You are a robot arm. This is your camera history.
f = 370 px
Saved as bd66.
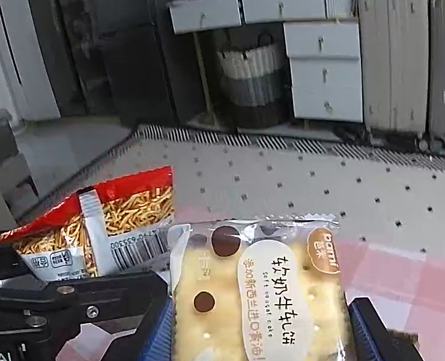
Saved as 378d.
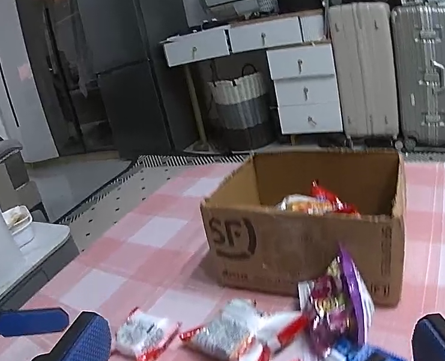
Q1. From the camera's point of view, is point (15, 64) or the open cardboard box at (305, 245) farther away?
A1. point (15, 64)

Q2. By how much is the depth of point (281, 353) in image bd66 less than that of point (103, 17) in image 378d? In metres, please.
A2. 2.28

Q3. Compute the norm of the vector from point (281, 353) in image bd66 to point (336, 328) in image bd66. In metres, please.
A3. 0.02

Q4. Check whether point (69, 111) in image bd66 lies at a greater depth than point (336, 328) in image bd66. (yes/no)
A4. yes

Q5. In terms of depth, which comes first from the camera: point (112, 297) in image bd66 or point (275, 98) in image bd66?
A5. point (112, 297) in image bd66

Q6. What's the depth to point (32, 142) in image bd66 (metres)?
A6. 2.96

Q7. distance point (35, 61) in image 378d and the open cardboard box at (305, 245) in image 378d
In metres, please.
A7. 3.48

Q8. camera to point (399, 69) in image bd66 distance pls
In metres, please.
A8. 1.50

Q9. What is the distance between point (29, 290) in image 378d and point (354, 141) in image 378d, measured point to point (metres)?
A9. 1.82

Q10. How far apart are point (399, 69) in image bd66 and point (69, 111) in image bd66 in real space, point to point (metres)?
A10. 2.77

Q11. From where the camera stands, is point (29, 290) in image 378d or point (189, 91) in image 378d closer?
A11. point (29, 290) in image 378d

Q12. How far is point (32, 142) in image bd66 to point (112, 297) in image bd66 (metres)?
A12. 3.29

